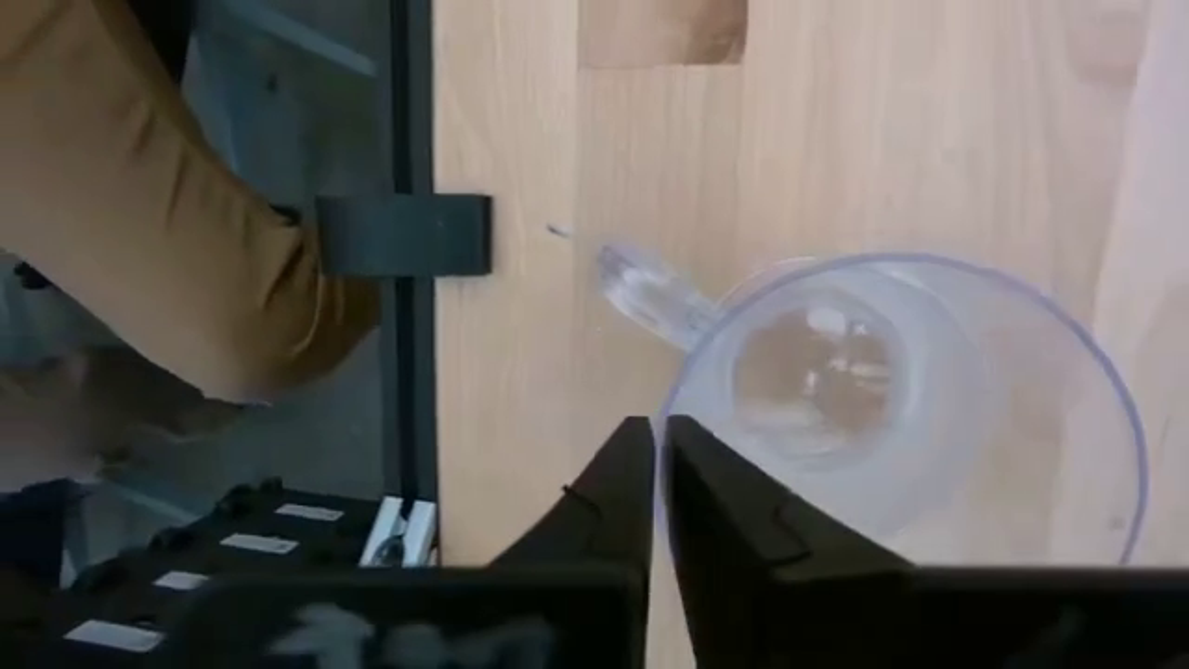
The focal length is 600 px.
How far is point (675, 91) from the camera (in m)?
0.167
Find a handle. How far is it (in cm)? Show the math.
Location: (651, 294)
Edge pixels: (598, 256), (705, 334)
Size in the image = √((705 − 598)² + (334 − 256)²) = 132 px
Actual size ≈ 3.9 cm
Depth = focal length × actual size / size in the image = 600 × 3.9 / 132 = 17.7 cm
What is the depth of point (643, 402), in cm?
18.3
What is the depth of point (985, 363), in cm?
16.1
